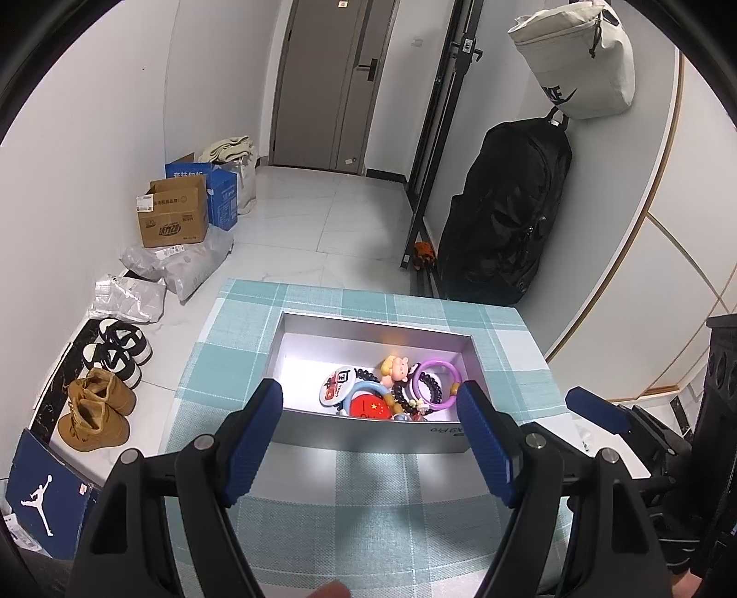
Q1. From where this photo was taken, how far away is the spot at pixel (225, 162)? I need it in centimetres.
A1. 109.6 cm

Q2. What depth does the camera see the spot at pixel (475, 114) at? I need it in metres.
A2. 0.883 m

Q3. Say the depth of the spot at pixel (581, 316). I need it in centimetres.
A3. 42.0 cm

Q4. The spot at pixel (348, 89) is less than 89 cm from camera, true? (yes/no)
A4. No

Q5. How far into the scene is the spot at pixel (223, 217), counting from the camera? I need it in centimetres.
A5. 114.1 cm

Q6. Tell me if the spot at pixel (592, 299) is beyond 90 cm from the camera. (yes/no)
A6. No

